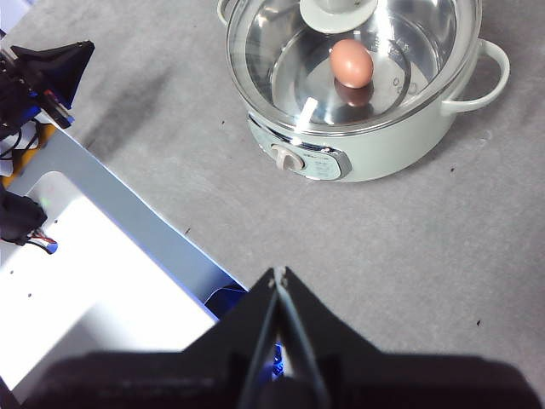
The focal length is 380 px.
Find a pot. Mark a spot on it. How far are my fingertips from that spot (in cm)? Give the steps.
Where the fingertips would meet: pixel (278, 277), depth ≈ 13.4 cm
Pot: pixel (375, 141), depth ≈ 35.0 cm
Ahead = object depth - fingertip depth = 35.0 - 13.4 = 21.6 cm
Right of the fingertips ≈ 8.7 cm
Down from the fingertips ≈ -8.3 cm
Distance = √(ahead² + right² + down²) = √(21.6² + 8.7² + (-8.3)²) = 24.7 cm
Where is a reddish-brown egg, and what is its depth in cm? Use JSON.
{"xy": [351, 62], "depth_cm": 42.3}
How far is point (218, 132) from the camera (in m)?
0.534
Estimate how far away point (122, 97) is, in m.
0.592
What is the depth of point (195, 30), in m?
0.599
